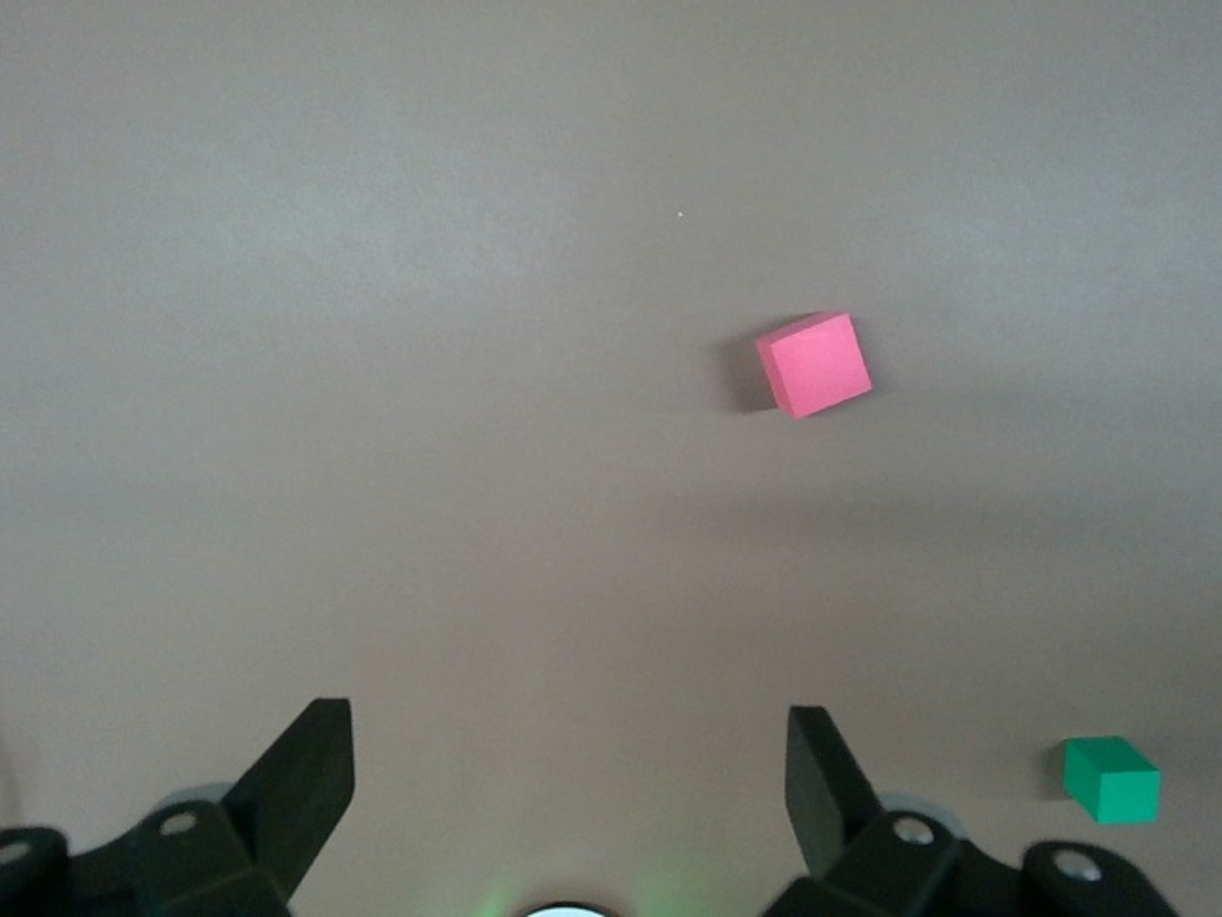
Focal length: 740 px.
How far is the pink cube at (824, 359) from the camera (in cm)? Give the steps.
Actual size ≈ 6.7 cm
Endpoints: (770, 381), (859, 345)
Apparent size = √((859 - 770)² + (381 - 345)²) = 96 px
Depth = focal length × actual size / apparent size = 740 × 6.7 / 96 = 51.6 cm
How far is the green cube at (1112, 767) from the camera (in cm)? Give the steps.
Actual size ≈ 7.0 cm
Endpoints: (1112, 738), (1112, 822)
Apparent size = 822 - 738 = 84 px
Depth = focal length × actual size / apparent size = 740 × 7.0 / 84 = 61.7 cm
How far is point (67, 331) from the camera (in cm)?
58.9
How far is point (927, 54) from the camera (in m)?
0.540
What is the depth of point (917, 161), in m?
0.556
